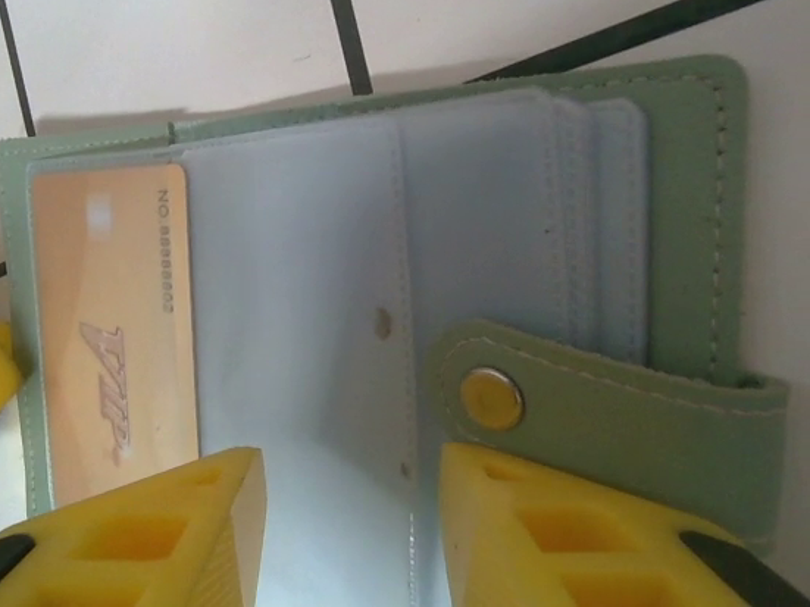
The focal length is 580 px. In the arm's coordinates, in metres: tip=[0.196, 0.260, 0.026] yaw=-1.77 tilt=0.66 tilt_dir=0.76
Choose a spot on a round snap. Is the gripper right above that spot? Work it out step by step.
Round snap: pixel (491, 397)
Spot straight below the gripper: (380, 453)
Error right in the image ≈ 0.021 m
Error up in the image ≈ 0.014 m
Image right, in the arm's axes = (cos(yaw), sin(yaw)) = (cos(-1.77), sin(-1.77)) = (-0.198, -0.980)
Image up, in the arm's axes = (-sin(yaw), cos(yaw)) = (0.980, -0.198)
Move = error right · image right + error up · image up = 0.021 · (-0.198, -0.980) + 0.014 · (0.980, -0.198) = (0.010, -0.023) m
New position = tip + move = (0.196, 0.260) + (0.010, -0.023) = (0.206, 0.237) m
Length of the move = √(0.010² + (-0.023)²) = 0.025 m
Lined up (within 0.02 m)? 0.025 ≥ 0.02, so no
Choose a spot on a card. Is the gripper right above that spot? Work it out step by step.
Card: pixel (112, 225)
Spot straight below the gripper: (380, 453)
Error right in the image ≈ -0.065 m
Error up in the image ≈ 0.040 m
Image right, in the arm's axes = (cos(yaw), sin(yaw)) = (cos(-1.77), sin(-1.77)) = (-0.198, -0.980)
Image up, in the arm's axes = (-sin(yaw), cos(yaw)) = (0.980, -0.198)
Move = error right · image right + error up · image up = -0.065 · (-0.198, -0.980) + 0.040 · (0.980, -0.198) = (0.052, 0.056) m
New position = tip + move = (0.196, 0.260) + (0.052, 0.056) = (0.248, 0.316) m
Length of the move = √(0.052² + 0.056²) = 0.076 m
Lined up (within 0.02 m)? 0.076 ≥ 0.02, so no
